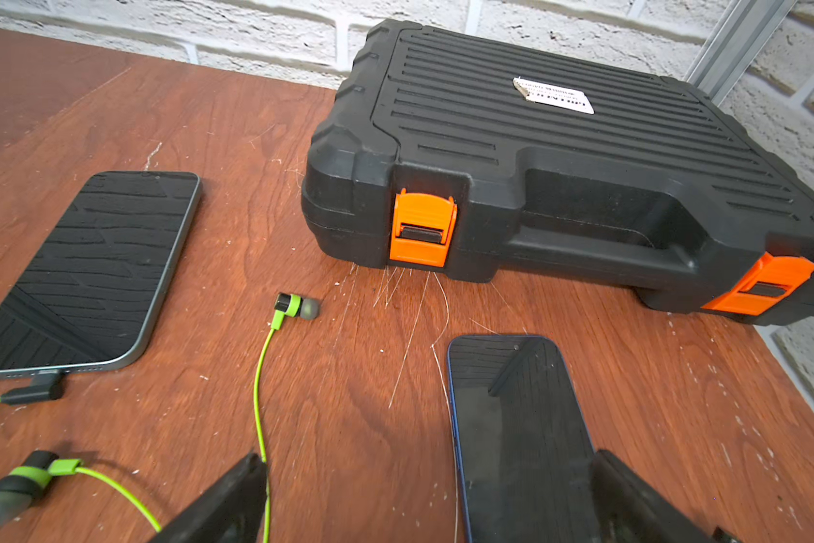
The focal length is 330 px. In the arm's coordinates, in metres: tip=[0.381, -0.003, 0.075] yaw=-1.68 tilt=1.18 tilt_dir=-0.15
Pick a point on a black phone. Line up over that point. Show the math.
Black phone: at (523, 446)
Spot straight below the gripper: (413, 510)
Offset right in the image ≈ 0.053 m
Offset up in the image ≈ 0.027 m
Image right, in the arm's axes = (cos(yaw), sin(yaw)) = (cos(-1.68), sin(-1.68)) = (-0.109, -0.994)
Image up, in the arm's axes = (-sin(yaw), cos(yaw)) = (0.994, -0.109)
Move = offset right · image right + offset up · image up = 0.053 · (-0.109, -0.994) + 0.027 · (0.994, -0.109) = (0.021, -0.056) m
Goal = tip + move = (0.381, -0.003) + (0.021, -0.056) = (0.402, -0.059) m
Distance to move = √(0.021² + (-0.056)²) = 0.060 m
Lined up already (within 0.02 m)? 0.060 ≥ 0.02, so no
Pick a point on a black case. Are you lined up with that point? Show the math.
Black case: at (640, 194)
Spot straight below the gripper: (413, 510)
Offset right in the image ≈ 0.131 m
Offset up in the image ≈ 0.151 m
Image right, in the arm's axes = (cos(yaw), sin(yaw)) = (cos(-1.68), sin(-1.68)) = (-0.109, -0.994)
Image up, in the arm's axes = (-sin(yaw), cos(yaw)) = (0.994, -0.109)
Move = offset right · image right + offset up · image up = 0.131 · (-0.109, -0.994) + 0.151 · (0.994, -0.109) = (0.136, -0.147) m
Goal = tip + move = (0.381, -0.003) + (0.136, -0.147) = (0.517, -0.150) m
Distance to move = √(0.136² + (-0.147)²) = 0.200 m
Lined up (within 0.02 m)? 0.200 ≥ 0.02, so no
